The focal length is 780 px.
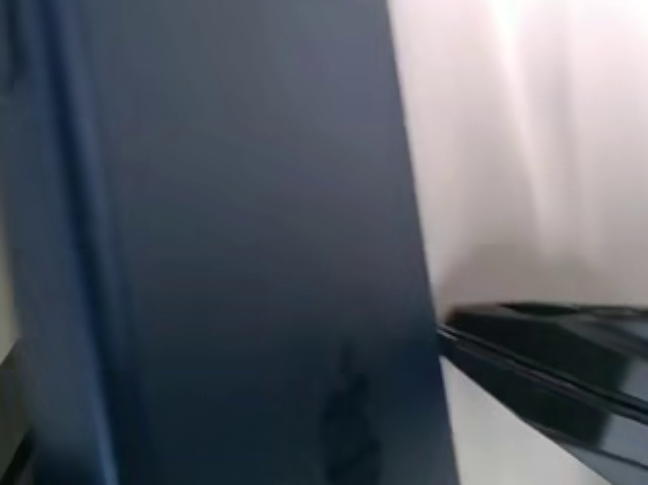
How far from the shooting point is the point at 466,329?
0.415ft

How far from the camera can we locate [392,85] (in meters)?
0.116

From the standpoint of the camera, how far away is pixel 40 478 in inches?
2.55

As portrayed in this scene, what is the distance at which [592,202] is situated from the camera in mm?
169

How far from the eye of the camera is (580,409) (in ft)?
0.389

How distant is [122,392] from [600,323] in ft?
0.267

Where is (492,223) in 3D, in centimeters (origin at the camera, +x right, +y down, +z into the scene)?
(3.2, -0.4, 14.5)

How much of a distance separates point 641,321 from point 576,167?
55 millimetres

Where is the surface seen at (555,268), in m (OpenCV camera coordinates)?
(0.048, 0.006, 0.158)

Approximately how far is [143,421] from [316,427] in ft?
0.088

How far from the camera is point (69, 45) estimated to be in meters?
0.062

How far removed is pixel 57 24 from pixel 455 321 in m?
0.086

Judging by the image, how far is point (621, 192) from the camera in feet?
0.585

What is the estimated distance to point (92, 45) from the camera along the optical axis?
0.210 feet

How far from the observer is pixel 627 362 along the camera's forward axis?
0.116 metres

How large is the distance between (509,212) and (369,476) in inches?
2.75

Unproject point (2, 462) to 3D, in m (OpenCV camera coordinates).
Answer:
(-0.027, 0.018, 0.067)
